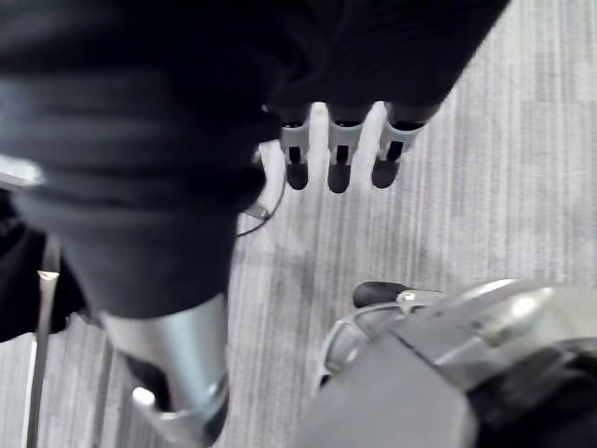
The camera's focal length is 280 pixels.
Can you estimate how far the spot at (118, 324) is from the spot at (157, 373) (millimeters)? About 17mm apart.
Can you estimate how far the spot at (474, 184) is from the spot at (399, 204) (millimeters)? About 142mm apart.
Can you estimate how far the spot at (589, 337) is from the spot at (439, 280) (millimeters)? About 475mm apart.
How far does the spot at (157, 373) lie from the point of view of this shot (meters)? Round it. The depth is 0.07m.
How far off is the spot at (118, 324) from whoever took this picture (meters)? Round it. 0.07m from the camera.
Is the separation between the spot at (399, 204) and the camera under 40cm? no
